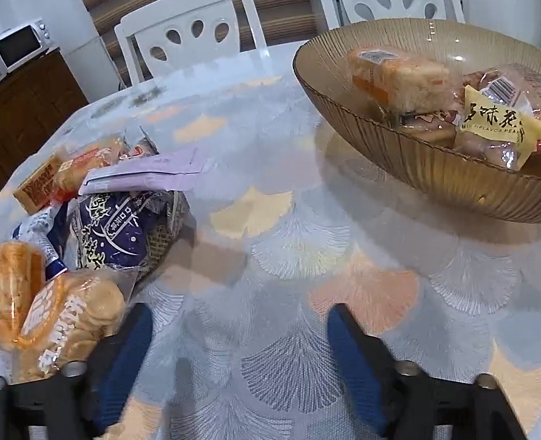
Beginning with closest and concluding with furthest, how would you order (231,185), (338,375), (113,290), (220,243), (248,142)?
(338,375) < (113,290) < (220,243) < (231,185) < (248,142)

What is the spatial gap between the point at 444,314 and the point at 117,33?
33.13 inches

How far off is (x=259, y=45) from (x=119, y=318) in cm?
66.1

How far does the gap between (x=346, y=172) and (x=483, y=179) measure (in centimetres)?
10.9

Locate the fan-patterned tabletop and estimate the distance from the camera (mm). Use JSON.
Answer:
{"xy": [330, 237], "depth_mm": 163}

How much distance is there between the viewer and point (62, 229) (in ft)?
0.684

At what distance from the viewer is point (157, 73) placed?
2.143 feet

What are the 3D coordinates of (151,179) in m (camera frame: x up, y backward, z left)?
(0.021, -0.138, 0.059)

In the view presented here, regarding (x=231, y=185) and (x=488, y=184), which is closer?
(x=488, y=184)

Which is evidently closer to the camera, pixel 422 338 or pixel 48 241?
pixel 422 338

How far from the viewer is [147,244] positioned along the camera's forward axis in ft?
0.526

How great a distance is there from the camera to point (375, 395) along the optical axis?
6.7 cm

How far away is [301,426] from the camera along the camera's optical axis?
0.101 meters

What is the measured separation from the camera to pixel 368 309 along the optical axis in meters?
0.130

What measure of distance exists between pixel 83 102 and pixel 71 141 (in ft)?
4.821

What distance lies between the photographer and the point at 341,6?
51.8 cm

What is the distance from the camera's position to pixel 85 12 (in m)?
1.205

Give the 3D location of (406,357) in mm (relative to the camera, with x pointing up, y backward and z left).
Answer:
(-58, -110, -61)

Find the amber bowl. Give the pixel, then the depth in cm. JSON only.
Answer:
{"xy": [450, 173], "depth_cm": 10.1}
